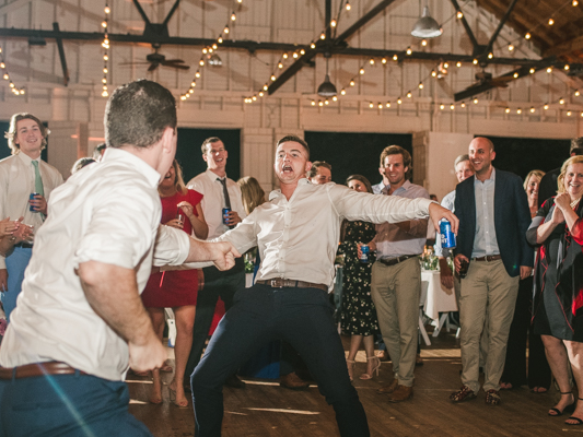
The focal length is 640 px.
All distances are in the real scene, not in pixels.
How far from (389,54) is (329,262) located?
32.3ft

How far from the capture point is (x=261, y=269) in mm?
2793

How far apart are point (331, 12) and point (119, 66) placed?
4517 mm

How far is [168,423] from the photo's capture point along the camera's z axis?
12.0ft

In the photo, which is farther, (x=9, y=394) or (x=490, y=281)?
(x=490, y=281)

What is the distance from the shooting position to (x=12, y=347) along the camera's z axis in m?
1.43

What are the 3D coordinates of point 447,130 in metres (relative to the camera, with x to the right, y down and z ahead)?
(3.39, -1.91, 13.72)

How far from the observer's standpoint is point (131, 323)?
1348 mm

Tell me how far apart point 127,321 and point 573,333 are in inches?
119

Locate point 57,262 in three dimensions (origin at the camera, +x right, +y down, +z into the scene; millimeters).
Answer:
(-518, 98, 1418)

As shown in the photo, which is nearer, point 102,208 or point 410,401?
point 102,208

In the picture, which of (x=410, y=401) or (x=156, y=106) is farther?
(x=410, y=401)

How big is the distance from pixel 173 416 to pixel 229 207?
1.55 metres

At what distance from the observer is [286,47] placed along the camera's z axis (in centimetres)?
1171

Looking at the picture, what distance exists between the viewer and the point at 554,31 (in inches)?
512

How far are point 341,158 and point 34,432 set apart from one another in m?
12.7

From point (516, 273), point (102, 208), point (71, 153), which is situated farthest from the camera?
point (71, 153)

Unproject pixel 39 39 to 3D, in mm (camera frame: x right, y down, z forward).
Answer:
(-4713, -3353, 11983)

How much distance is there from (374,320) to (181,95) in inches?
353

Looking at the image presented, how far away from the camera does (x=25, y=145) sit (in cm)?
368

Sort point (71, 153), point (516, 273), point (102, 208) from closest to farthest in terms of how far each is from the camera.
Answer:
point (102, 208), point (516, 273), point (71, 153)

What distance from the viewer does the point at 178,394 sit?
13.2ft

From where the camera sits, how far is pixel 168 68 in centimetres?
1256
